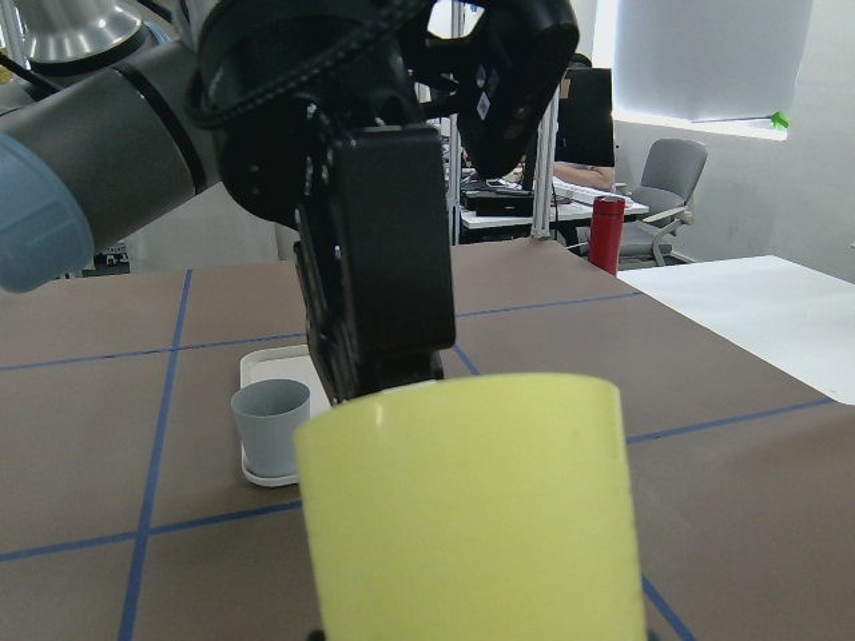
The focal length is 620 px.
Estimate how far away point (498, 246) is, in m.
1.420
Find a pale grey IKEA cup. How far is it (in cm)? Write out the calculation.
Pixel: (269, 407)
Opposite edges: (270, 379), (270, 477)
Span in the image = 477 - 379 = 98 px
True span: about 10.1 cm
Distance = focal length * true span / span in the image = 620 * 10.1 / 98 = 63.9 cm
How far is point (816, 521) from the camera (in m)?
0.566
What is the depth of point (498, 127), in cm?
25.9
